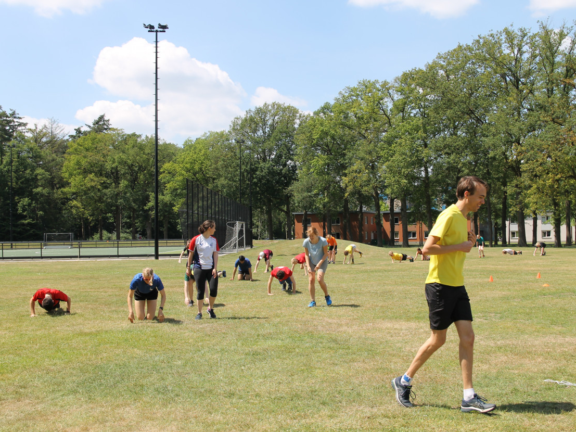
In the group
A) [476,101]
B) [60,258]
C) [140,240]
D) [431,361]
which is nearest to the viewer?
[431,361]

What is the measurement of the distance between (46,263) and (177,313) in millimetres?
23421

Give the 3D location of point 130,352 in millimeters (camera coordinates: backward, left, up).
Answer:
(-7193, 2251, -1952)

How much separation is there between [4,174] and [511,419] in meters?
80.3

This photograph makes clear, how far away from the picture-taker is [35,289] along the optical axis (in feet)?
51.2

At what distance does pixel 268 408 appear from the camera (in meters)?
4.78

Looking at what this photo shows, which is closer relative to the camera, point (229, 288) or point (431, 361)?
point (431, 361)

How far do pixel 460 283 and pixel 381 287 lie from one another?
10327 millimetres

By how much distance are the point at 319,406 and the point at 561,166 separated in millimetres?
44498

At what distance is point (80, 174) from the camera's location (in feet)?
256

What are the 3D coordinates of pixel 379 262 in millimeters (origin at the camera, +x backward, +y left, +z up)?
(-29020, -5347, -2701)

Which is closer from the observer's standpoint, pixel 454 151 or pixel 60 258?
pixel 60 258

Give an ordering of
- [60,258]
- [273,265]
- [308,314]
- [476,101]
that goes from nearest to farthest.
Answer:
[308,314]
[273,265]
[60,258]
[476,101]

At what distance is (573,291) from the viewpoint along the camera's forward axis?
12.9 meters

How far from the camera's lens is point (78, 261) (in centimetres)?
3197

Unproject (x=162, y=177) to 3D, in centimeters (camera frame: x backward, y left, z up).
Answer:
(-8014, 2005, 612)

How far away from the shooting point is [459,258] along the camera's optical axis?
15.4ft

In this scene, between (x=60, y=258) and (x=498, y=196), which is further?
(x=498, y=196)

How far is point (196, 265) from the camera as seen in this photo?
387 inches

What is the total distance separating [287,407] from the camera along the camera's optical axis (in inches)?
188

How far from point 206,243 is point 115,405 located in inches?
194

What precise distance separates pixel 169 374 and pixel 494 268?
19164mm

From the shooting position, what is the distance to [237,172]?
7304cm
